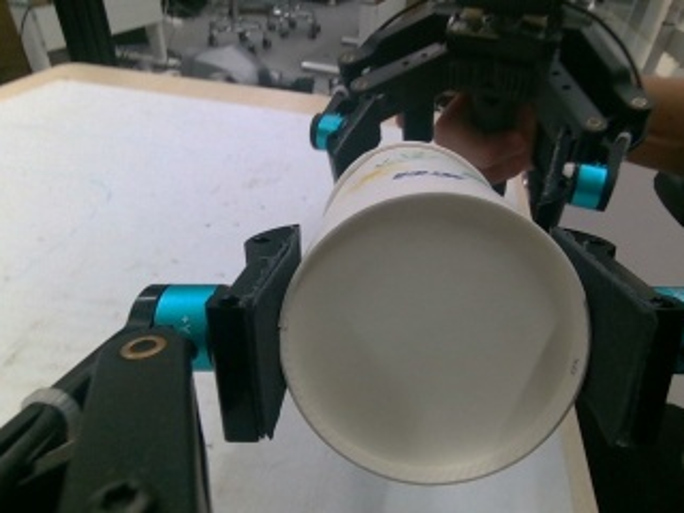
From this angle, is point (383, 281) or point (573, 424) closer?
point (383, 281)

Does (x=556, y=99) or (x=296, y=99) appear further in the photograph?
(x=296, y=99)

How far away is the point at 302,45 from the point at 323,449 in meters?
3.329

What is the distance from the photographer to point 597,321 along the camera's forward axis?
0.079m

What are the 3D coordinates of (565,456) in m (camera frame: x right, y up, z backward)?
(0.100, -0.090, -0.199)

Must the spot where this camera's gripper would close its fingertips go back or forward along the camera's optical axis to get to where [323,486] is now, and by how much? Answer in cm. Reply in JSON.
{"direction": "forward", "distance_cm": 7.5}

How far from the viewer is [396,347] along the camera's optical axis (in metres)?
0.079

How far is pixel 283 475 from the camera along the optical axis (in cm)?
19.0

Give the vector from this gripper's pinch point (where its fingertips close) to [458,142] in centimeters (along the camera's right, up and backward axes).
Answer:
(4.0, 6.6, -12.1)

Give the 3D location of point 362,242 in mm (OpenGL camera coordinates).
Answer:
(4, 2, -76)

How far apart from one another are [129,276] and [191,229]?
0.181ft

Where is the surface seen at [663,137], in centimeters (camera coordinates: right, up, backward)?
(20.5, 7.6, -27.6)

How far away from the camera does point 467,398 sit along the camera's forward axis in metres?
0.080

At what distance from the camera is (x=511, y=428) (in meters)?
0.079

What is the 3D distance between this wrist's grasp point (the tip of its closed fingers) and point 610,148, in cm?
10.4

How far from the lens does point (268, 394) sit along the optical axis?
0.083 metres

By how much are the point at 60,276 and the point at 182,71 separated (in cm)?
196.5

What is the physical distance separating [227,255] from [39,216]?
134 millimetres

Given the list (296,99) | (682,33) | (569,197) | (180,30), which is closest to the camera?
(569,197)

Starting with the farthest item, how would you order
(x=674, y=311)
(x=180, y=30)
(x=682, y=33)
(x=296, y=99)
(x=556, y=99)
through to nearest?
(x=180, y=30) > (x=682, y=33) > (x=296, y=99) > (x=556, y=99) > (x=674, y=311)

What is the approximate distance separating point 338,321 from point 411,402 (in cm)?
1.9

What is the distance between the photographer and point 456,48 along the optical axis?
0.198 m

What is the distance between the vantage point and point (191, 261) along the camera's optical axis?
0.296m

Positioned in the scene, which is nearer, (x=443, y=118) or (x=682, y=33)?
(x=443, y=118)

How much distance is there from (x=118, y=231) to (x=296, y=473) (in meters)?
0.209

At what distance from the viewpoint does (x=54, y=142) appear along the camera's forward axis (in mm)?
417

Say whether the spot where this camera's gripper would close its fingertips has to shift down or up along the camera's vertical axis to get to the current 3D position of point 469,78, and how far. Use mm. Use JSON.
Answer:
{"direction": "up", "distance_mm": 87}
